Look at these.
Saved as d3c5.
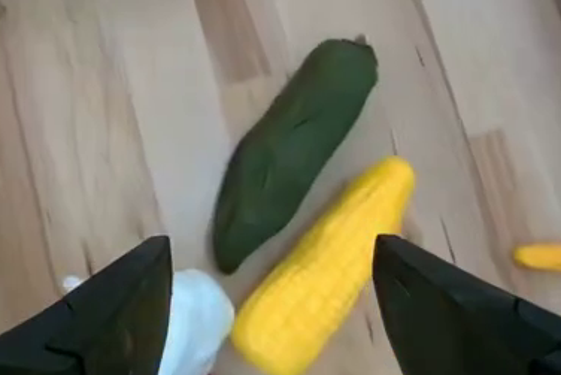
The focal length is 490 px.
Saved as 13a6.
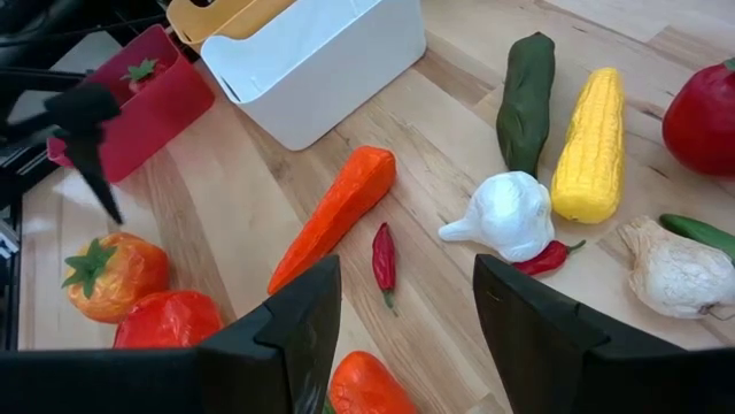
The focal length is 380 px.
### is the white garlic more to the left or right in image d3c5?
left

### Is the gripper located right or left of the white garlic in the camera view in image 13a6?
left

